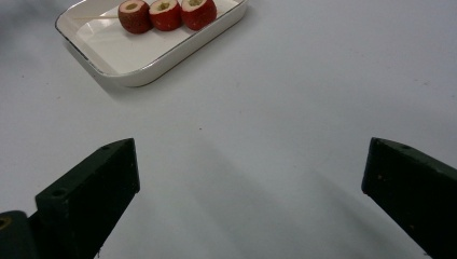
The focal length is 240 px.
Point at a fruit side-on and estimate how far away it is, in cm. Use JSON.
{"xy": [166, 14], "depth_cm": 20.1}
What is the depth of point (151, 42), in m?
0.206
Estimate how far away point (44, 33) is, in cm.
25.1
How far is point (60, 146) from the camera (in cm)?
15.8
